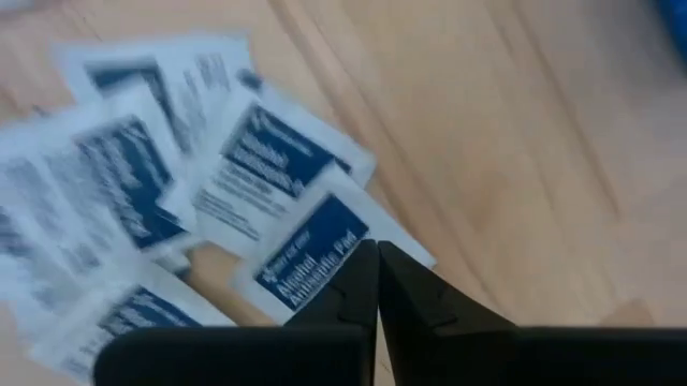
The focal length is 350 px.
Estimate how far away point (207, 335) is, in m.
0.035
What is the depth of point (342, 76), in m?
0.110
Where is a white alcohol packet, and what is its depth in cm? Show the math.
Position in the image: (144, 299)
Edge pixels: (30, 356), (194, 291)
Size in pixels = √((194 - 30)² + (356 - 291)²) = 176 px
Real size ≈ 5.1 cm
Distance from the camera = focal length × real size / size in pixels = 350 × 5.1 / 176 = 10.1 cm
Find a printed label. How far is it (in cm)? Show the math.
Position in the image: (304, 264)
Edge pixels: (275, 295), (352, 211)
Size in pixels = √((352 - 275)² + (295 - 211)²) = 114 px
Real size ≈ 3.7 cm
Distance from the camera = focal length × real size / size in pixels = 350 × 3.7 / 114 = 11.4 cm
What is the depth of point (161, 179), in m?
0.103
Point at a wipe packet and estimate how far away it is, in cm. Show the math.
Position in the image: (273, 148)
Edge pixels: (227, 249), (312, 116)
Size in pixels = √((312 - 227)² + (249 - 116)²) = 158 px
Real size ≈ 4.9 cm
Distance from the camera = focal length × real size / size in pixels = 350 × 4.9 / 158 = 10.9 cm
